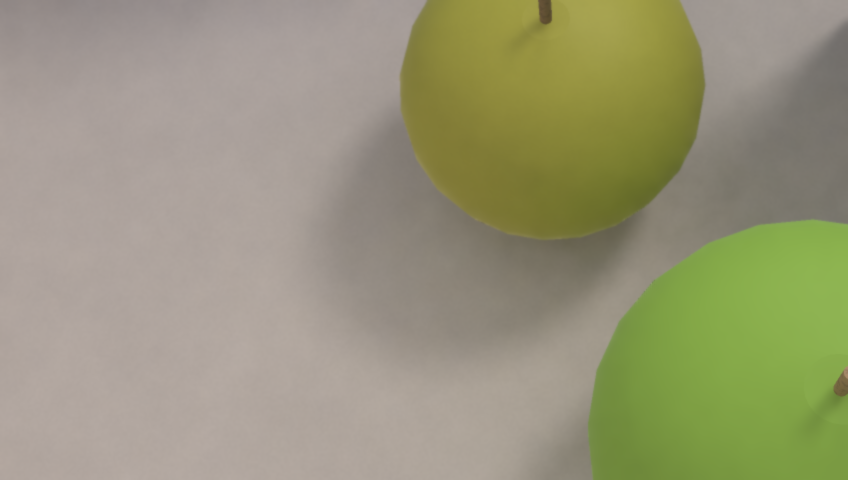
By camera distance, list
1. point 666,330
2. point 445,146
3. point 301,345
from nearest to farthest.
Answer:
point 666,330 → point 445,146 → point 301,345

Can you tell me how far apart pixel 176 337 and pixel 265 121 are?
2.29 inches

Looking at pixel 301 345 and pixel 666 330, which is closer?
pixel 666 330

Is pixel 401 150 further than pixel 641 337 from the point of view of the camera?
Yes

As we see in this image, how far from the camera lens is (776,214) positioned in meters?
0.314

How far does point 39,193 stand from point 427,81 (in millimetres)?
114

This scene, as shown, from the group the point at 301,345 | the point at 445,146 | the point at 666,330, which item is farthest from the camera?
the point at 301,345

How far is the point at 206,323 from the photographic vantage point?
321mm

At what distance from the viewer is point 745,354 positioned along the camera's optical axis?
0.750ft

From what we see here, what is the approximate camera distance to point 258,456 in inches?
12.15

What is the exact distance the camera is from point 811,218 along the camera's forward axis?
313 mm

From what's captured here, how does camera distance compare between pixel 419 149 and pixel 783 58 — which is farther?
pixel 783 58

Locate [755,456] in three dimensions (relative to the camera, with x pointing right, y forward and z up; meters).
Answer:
(0.054, 0.223, -0.035)

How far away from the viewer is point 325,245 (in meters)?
0.325

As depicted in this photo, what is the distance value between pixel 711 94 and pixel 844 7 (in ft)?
0.130

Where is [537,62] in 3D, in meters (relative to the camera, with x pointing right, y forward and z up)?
(0.022, 0.268, 0.035)

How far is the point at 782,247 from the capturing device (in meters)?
0.242

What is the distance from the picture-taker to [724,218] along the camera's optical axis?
12.42 inches

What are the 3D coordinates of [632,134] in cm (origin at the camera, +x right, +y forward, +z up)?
(4.1, 27.1, 2.1)

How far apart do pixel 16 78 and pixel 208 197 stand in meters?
0.064

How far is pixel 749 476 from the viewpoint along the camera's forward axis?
0.733ft

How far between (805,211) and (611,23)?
0.076 metres

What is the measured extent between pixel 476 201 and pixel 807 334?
8.2cm
